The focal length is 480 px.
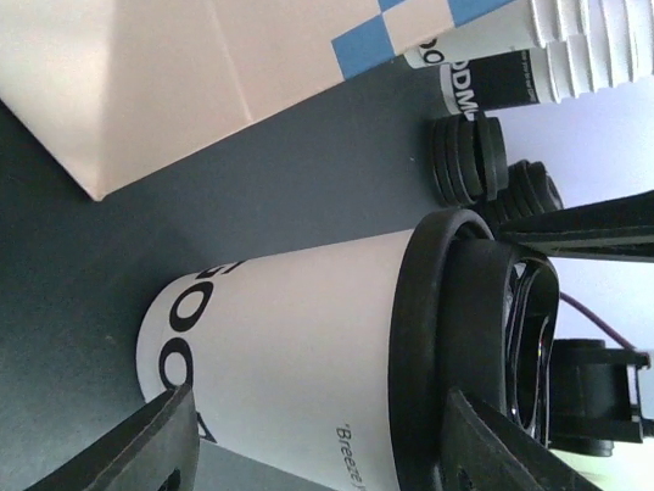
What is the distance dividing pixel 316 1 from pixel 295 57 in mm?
11

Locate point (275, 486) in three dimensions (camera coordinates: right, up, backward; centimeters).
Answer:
(-2.4, -11.4, -22.2)

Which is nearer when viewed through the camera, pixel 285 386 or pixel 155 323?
pixel 285 386

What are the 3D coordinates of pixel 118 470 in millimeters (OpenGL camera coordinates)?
(-27, -29, -61)

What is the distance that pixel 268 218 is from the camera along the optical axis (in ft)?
0.780

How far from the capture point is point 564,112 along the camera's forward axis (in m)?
0.612

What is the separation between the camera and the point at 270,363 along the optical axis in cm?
12.0

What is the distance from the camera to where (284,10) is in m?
0.097

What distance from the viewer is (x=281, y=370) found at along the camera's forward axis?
118 millimetres

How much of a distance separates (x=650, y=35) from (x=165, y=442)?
51.7cm

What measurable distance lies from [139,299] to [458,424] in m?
0.124

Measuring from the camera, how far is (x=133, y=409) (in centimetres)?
16.2

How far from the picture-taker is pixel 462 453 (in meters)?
0.083

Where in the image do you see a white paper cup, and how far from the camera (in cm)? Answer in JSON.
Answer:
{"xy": [292, 346], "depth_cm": 11.8}

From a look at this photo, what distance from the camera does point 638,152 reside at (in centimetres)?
59.3

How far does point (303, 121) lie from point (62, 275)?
167mm

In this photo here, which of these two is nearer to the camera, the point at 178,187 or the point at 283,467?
the point at 283,467
